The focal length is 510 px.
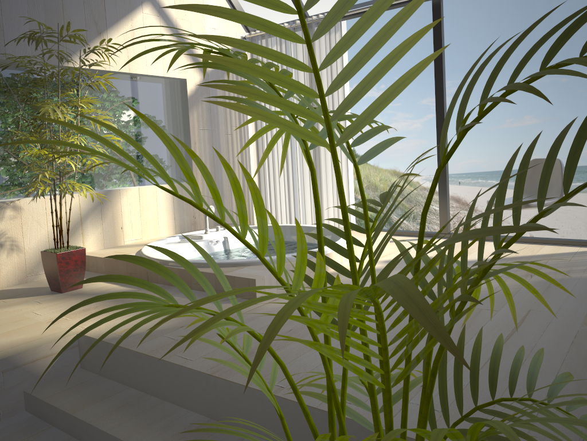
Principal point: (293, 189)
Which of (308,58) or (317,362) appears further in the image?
(308,58)

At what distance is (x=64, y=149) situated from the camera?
321cm

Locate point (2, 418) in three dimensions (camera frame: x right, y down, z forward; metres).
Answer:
(-1.25, 0.98, 2.18)

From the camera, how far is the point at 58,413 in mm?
2073

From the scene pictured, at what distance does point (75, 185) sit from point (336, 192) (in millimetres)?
2450

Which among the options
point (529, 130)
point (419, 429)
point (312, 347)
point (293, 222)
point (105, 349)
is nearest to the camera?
point (419, 429)

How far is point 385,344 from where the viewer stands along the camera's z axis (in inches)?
19.0

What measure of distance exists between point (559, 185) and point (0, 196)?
12.6 feet

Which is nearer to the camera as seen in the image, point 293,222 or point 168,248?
point 168,248

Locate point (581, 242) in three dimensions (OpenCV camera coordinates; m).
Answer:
(2.14, 0.39, 3.77)

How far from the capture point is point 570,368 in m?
1.80

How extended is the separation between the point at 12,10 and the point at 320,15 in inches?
102

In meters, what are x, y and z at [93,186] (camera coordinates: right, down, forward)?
(-1.61, -0.03, 4.07)

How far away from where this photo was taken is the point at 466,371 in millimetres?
1819

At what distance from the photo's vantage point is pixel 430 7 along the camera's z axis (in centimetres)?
1378

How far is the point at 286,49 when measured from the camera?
509 cm

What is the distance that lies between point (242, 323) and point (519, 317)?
82.6 inches

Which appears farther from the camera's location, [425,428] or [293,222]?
[293,222]

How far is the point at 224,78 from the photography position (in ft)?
17.0

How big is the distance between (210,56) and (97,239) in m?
3.83

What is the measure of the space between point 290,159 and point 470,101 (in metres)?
10.0

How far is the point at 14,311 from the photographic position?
2893 mm

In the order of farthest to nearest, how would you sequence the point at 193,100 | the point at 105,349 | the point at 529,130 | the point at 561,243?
the point at 529,130, the point at 193,100, the point at 561,243, the point at 105,349
